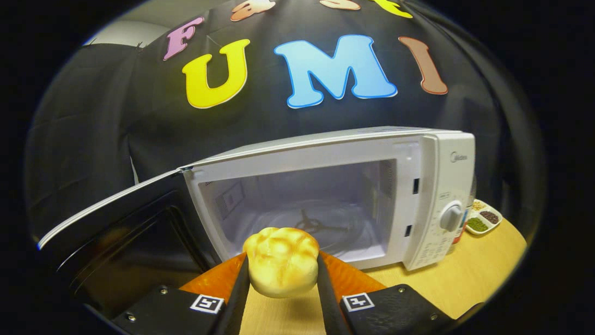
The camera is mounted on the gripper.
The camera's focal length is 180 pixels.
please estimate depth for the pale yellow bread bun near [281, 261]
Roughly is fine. Depth: 11 cm.
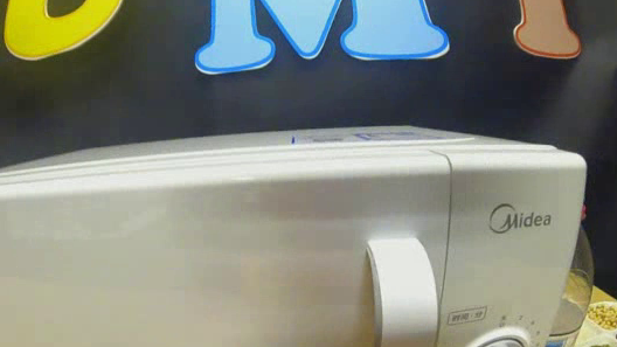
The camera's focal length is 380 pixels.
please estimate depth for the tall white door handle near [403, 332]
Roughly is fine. Depth: 11 cm.
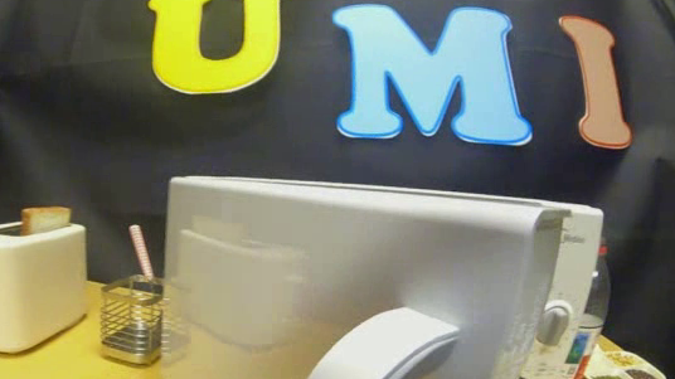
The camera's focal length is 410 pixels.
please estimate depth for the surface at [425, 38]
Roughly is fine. Depth: 69 cm.
